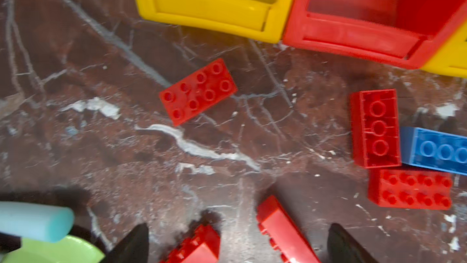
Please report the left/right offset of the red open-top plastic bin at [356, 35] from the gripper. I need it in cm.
9.8 centimeters to the right.
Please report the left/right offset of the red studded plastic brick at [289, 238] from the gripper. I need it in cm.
4.5 centimeters to the right.
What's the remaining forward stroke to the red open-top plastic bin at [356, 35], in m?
0.120 meters.
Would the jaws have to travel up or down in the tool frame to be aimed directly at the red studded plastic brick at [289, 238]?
Down.
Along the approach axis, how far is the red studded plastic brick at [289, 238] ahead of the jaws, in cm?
5.8 centimeters.
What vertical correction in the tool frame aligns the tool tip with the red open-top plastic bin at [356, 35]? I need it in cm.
6.0 centimeters up.
